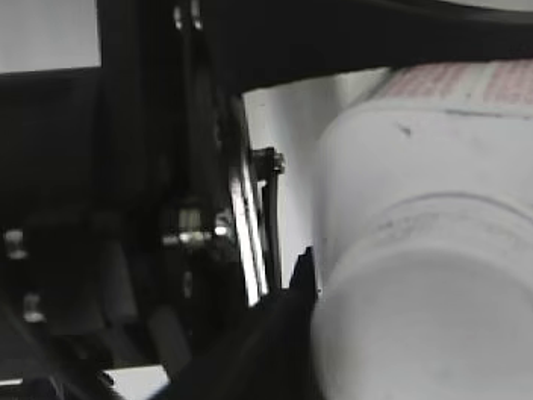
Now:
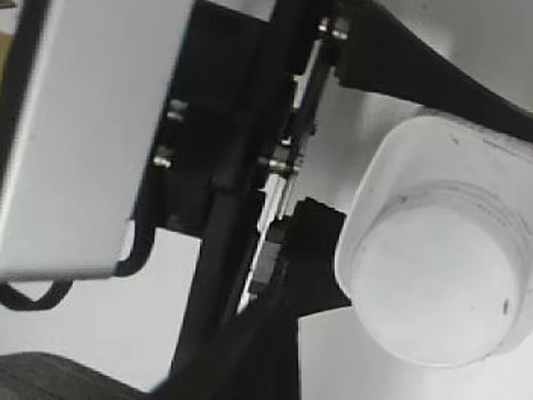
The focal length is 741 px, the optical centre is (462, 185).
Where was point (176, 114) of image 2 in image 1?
[19, 251]
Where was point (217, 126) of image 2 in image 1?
[78, 239]
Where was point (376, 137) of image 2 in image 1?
hidden
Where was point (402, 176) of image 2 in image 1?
[352, 210]
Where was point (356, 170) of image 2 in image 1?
hidden
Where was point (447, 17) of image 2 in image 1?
out of view
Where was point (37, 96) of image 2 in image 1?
out of view
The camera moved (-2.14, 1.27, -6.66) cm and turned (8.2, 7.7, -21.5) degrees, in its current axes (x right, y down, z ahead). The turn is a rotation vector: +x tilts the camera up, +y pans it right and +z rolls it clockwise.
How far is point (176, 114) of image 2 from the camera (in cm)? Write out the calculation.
Same point in image 1: (19, 251)
Lens distortion: too large to triangulate
Depth ≈ 17.8 cm
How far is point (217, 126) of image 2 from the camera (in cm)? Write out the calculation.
Same point in image 1: (78, 239)
Lens distortion: small
Without the rotation = (78, 239) rotated by (-8.2, -7.7, 21.5) degrees = (-73, 175)
Shift in x = -73 - 217 = -290 px
Pixels from centre = -73 - 462 = -535 px
Depth = (focal length × move right - pixels from centre × move ahead) / shift = (741 × (-2.14) - (-535) × (-6.66)) / (-290) = (-1585.74 - 3563.1) / (-290) = -5148.84 / (-290) = 17.8 cm
